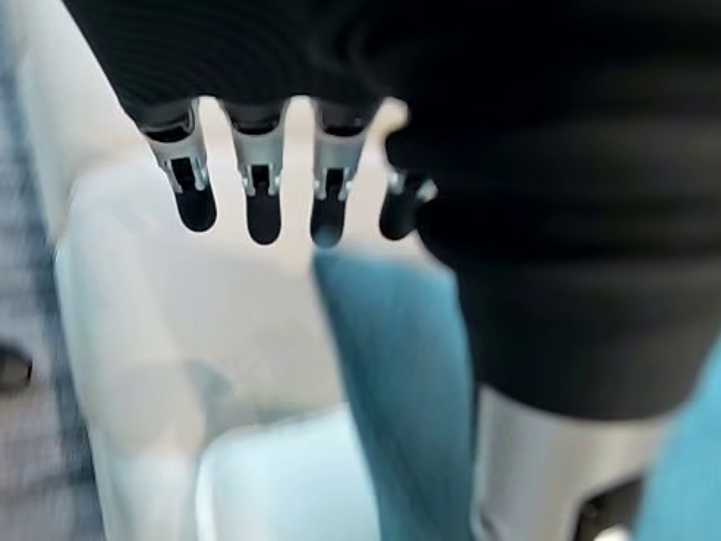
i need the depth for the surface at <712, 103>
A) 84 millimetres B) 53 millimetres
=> B
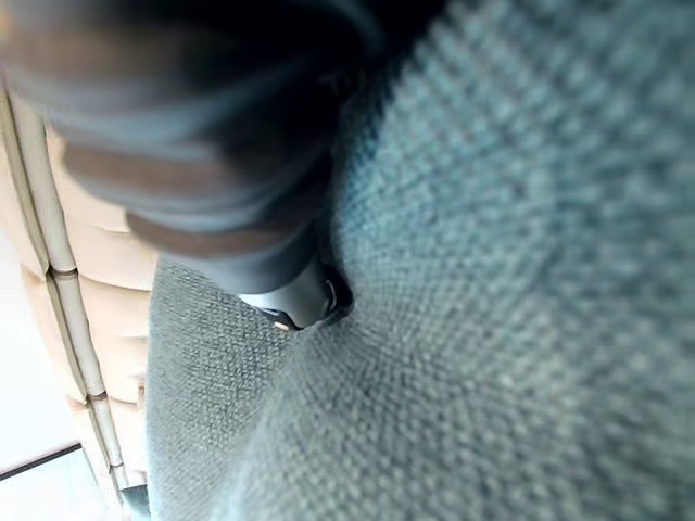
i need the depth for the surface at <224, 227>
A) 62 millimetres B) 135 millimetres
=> A
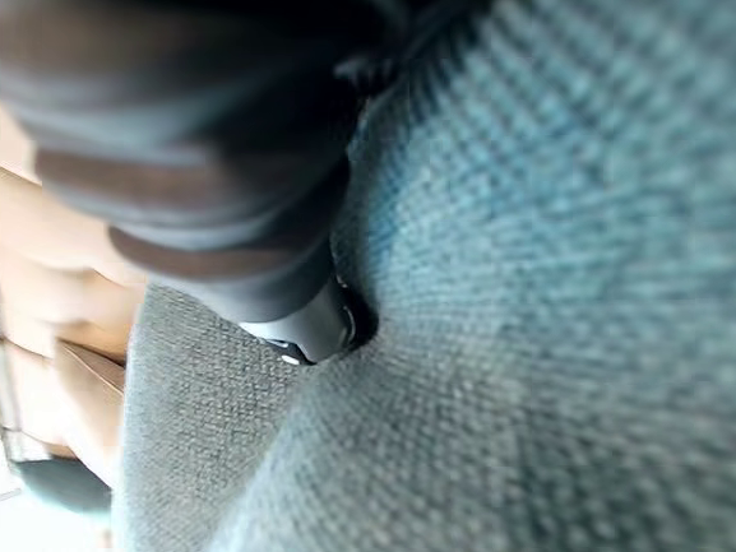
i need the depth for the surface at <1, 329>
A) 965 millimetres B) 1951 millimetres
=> A
